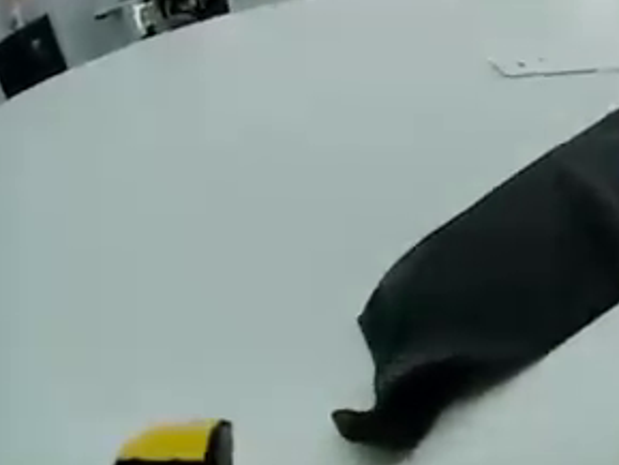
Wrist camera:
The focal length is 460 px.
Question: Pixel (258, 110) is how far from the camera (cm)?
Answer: 51.7 centimeters

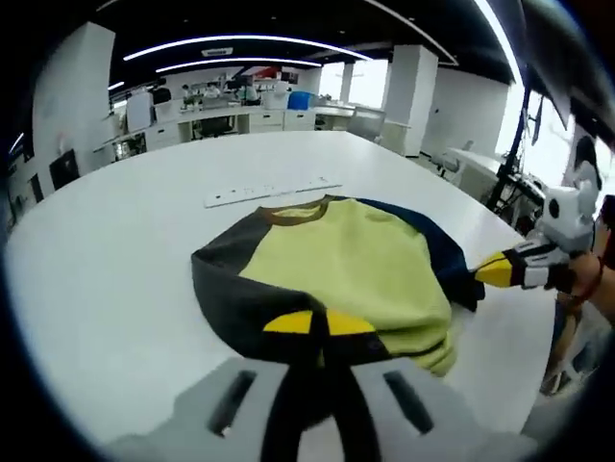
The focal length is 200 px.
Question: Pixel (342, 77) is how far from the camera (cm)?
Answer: 558.3 centimeters

